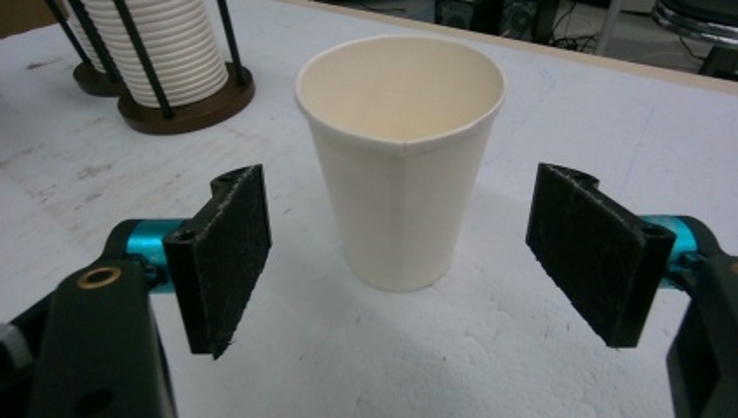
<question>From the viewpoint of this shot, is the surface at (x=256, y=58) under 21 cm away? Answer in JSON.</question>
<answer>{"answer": false}</answer>
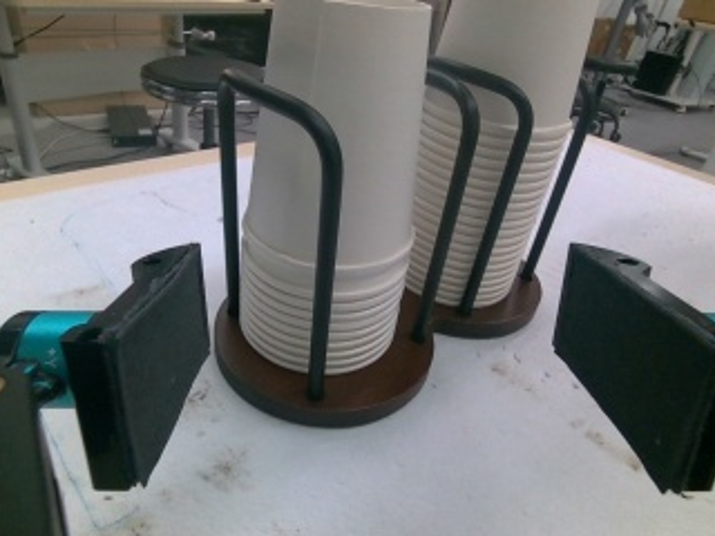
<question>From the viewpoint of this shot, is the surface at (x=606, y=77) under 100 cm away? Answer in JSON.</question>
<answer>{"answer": false}</answer>
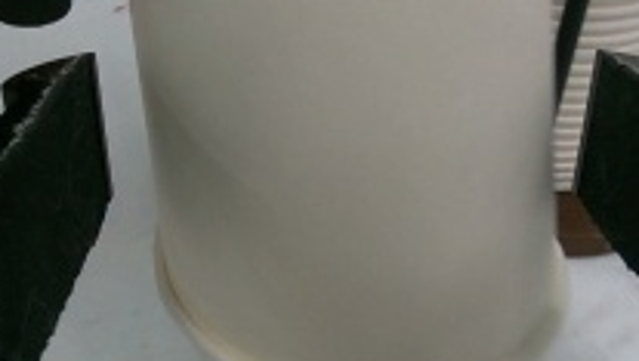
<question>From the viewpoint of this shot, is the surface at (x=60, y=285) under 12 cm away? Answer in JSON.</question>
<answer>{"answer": true}</answer>
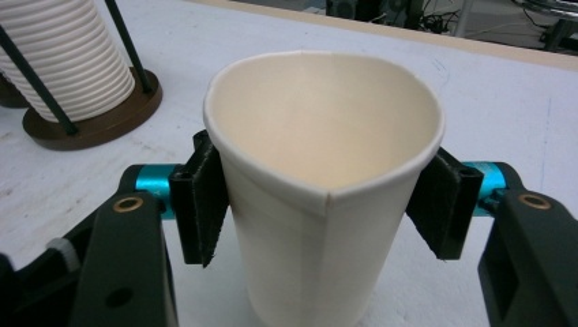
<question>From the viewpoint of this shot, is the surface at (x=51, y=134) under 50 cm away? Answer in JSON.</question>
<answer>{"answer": true}</answer>
